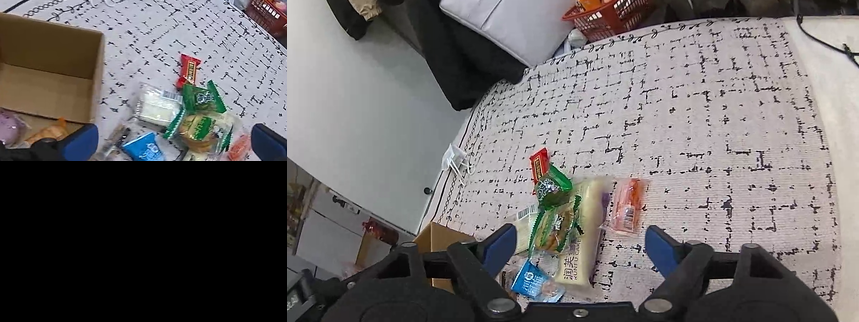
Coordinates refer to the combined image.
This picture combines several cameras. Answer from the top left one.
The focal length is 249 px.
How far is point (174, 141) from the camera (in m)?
0.323
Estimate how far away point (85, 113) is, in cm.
29.2
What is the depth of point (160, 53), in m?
0.404
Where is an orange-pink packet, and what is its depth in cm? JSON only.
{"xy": [239, 148], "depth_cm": 32.6}
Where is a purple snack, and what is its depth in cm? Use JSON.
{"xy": [3, 125], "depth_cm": 22.4}
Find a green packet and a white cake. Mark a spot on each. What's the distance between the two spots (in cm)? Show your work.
Green packet: at (203, 98), depth: about 33.2 cm
White cake: at (156, 107), depth: about 32.0 cm
Offset across the image: about 6.3 cm
Depth offset = 33.2 - 32.0 = 1.2 cm
Straight-line distance = sqrt(offset across the image^2 + depth offset^2) = sqrt(6.3^2 + 1.2^2) = 6.4 cm
